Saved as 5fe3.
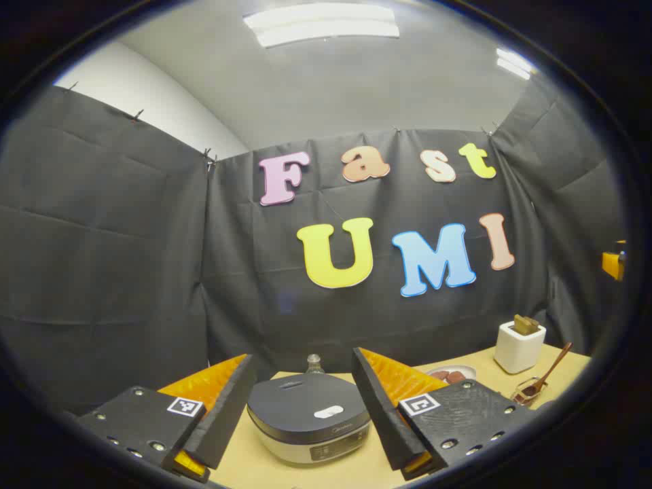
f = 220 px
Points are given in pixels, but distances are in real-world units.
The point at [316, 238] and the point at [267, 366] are 73 cm apart.
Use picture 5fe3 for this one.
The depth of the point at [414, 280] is 86 cm.
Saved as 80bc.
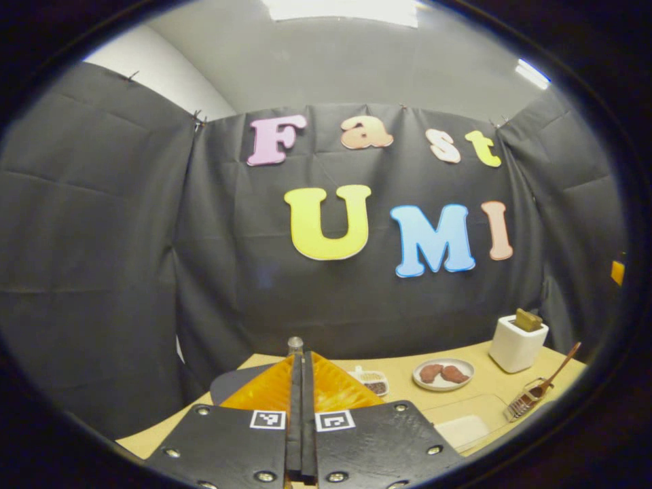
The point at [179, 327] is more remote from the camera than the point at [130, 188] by 18 cm.
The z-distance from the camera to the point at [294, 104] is 236 cm.
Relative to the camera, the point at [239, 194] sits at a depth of 87 cm.
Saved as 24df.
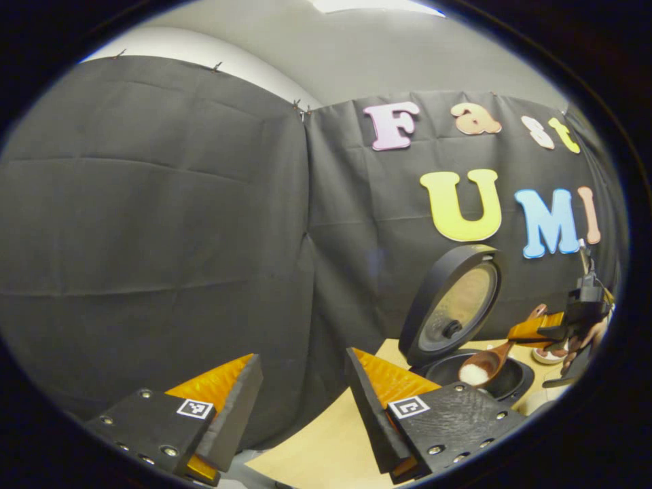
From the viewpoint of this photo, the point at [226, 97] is 68 cm away.
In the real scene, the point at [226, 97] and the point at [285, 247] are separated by 84 cm, point to point.
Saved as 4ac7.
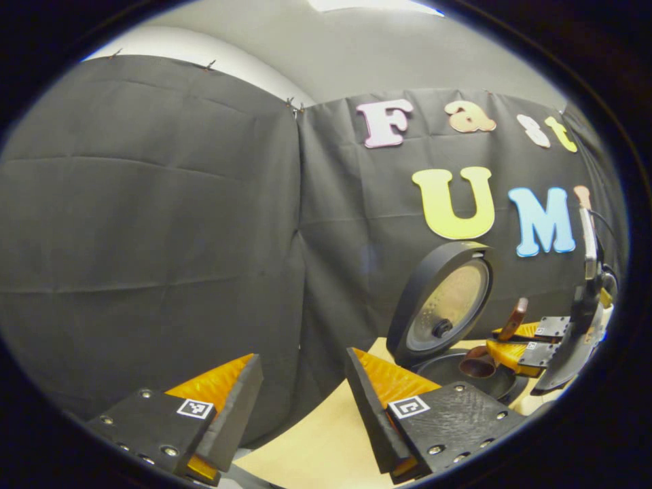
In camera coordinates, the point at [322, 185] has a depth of 100 cm.
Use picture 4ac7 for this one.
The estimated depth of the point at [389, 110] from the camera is 90 cm.
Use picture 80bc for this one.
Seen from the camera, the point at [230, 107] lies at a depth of 233 cm.
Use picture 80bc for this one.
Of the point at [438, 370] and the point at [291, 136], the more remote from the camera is the point at [291, 136].
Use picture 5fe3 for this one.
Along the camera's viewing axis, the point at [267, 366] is 84 cm out.
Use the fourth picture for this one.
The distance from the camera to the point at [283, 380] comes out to 78 cm.
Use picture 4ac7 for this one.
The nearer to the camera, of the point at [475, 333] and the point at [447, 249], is the point at [447, 249].
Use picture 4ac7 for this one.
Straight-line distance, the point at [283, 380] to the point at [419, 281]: 87 cm.
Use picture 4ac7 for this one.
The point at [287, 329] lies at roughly 86 cm from the camera.
